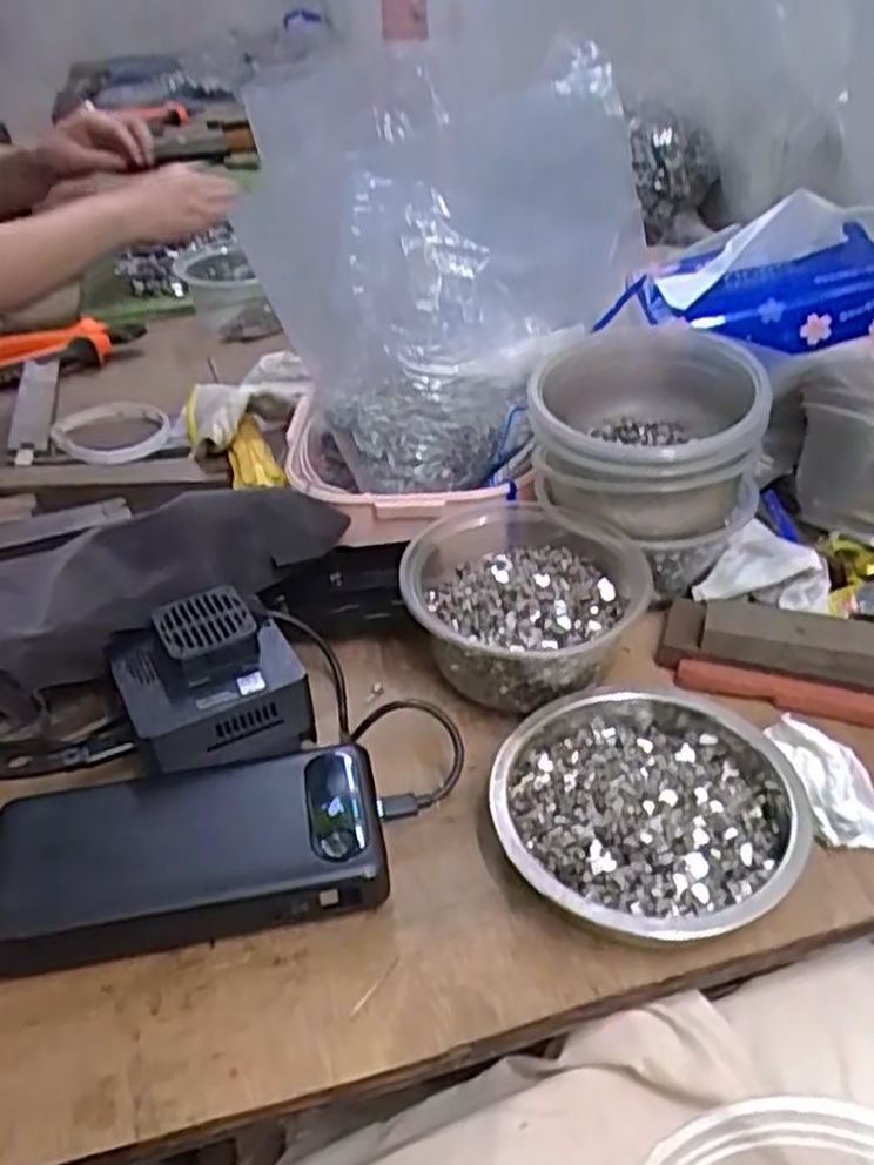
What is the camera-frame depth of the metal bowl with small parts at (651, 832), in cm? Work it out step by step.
Edge pixels: (490, 815), (811, 815)
True size across the line of sight ≈ 13.3 cm
Size in the image = 811 - 490 = 321 px
Focal length ≈ 930 px
Distance = focal length · true size / size in the image = 930 · 13.3 / 321 = 38.5 cm
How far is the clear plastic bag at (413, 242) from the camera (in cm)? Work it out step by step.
Edge pixels: (430, 42), (430, 492)
True size across the line of sight ≈ 25.5 cm
Size in the image = 492 - 42 = 450 px
Distance = focal length · true size / size in the image = 930 · 25.5 / 450 = 52.7 cm
